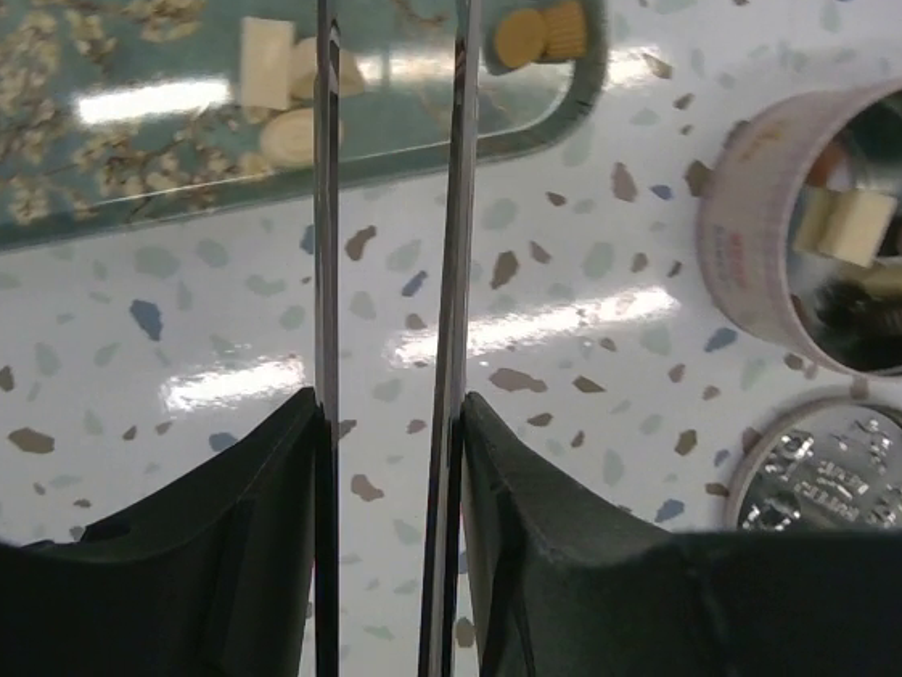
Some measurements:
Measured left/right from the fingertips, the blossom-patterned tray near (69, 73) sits 145 millimetres left.
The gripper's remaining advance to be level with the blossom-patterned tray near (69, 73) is 172 millimetres.
